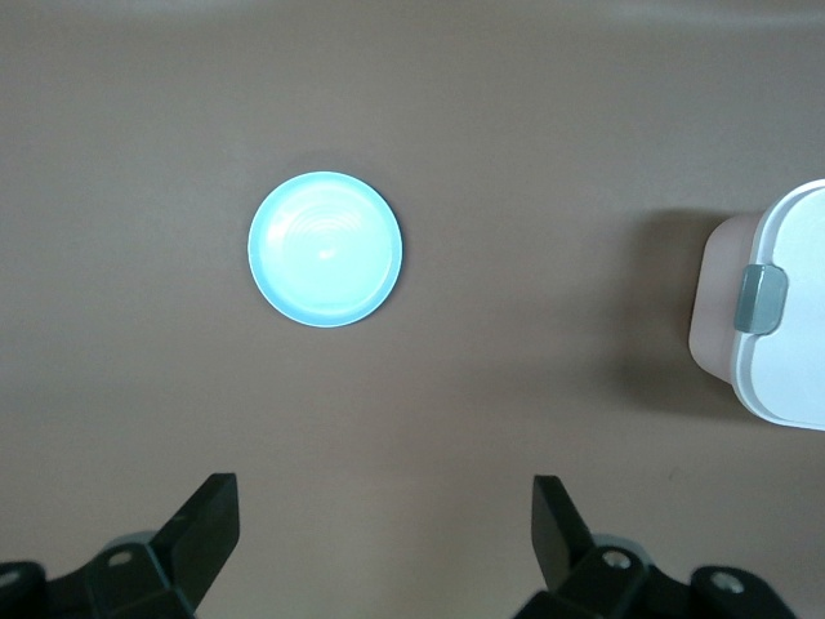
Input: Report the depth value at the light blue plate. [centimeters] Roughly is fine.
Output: Roughly 61 cm from the viewpoint.
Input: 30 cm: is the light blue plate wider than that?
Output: Nope.
